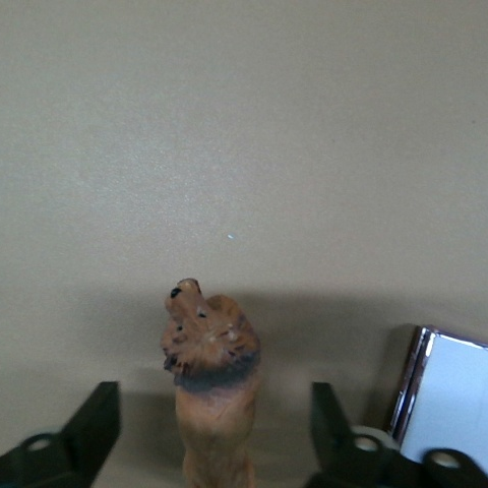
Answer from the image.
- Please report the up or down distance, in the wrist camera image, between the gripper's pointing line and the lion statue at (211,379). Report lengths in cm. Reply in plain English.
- Target offset 2.4 centimeters up.
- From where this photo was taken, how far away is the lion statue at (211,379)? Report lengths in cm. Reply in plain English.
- Looks like 12.4 centimeters.
